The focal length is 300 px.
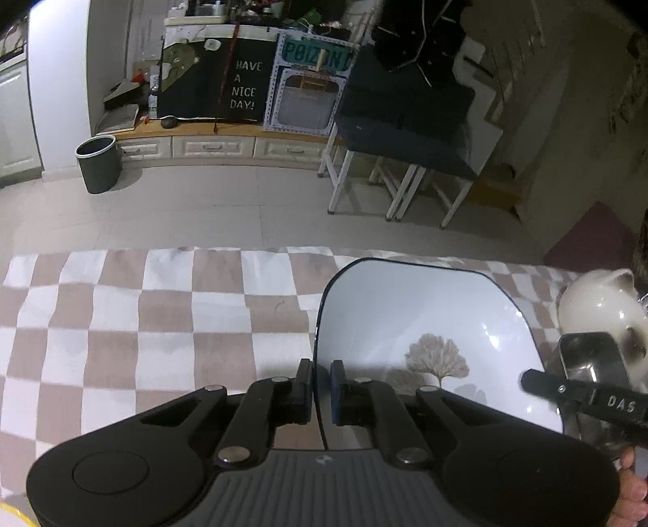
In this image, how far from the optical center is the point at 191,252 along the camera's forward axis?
21.1 centimetres

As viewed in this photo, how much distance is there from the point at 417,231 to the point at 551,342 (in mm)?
1486

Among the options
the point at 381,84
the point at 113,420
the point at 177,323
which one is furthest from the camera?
the point at 381,84

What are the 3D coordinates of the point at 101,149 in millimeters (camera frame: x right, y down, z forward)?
(-1172, -775, 1135)

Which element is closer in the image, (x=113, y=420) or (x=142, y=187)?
(x=113, y=420)

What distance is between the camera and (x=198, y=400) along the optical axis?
0.085 meters

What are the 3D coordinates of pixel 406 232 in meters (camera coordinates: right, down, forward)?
(0.463, -0.357, 1.616)

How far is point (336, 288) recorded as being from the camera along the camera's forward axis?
0.597 ft

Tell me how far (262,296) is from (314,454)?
0.503 ft

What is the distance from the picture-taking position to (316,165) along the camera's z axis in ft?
5.613

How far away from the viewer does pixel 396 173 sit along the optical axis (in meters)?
1.617

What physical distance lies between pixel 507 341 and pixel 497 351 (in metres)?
0.012

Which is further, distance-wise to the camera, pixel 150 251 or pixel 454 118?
pixel 454 118

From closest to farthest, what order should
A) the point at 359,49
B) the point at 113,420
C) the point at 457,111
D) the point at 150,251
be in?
the point at 113,420
the point at 150,251
the point at 359,49
the point at 457,111

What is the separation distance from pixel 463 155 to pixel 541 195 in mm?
1027

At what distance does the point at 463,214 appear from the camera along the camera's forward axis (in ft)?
6.449

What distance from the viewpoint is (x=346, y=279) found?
0.609 ft

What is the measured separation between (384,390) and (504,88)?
2194 mm

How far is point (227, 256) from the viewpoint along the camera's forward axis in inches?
8.56

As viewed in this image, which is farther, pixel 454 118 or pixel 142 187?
pixel 454 118

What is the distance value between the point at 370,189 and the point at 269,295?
1749mm

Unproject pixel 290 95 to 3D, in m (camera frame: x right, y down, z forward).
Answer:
(-0.168, -1.051, 1.322)

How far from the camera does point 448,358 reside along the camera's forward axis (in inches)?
8.19
